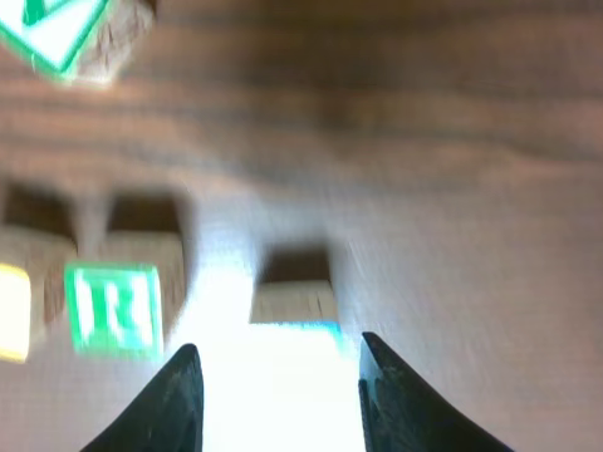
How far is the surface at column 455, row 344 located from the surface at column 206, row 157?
~11.8 cm.

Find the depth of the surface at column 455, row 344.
~16.3 cm.

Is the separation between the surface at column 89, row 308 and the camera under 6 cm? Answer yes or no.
No.

